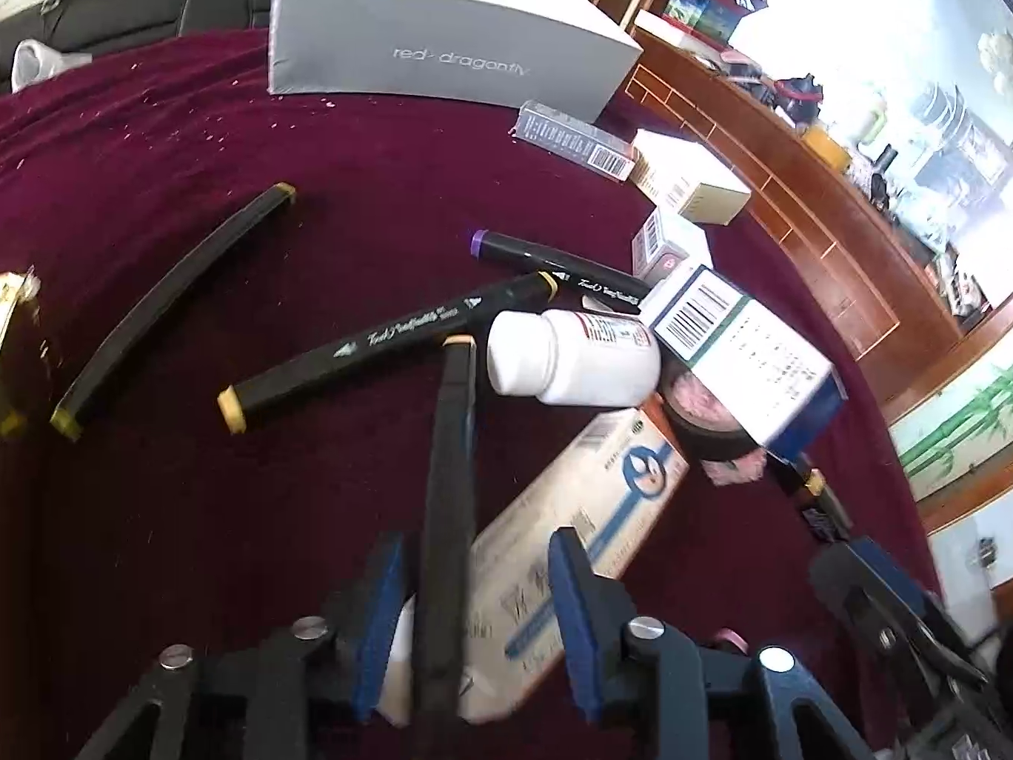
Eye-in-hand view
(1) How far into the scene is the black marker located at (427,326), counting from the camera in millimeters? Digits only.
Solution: 161
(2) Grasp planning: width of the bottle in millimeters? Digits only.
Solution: 34
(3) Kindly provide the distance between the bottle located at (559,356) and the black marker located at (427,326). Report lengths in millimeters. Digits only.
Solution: 49
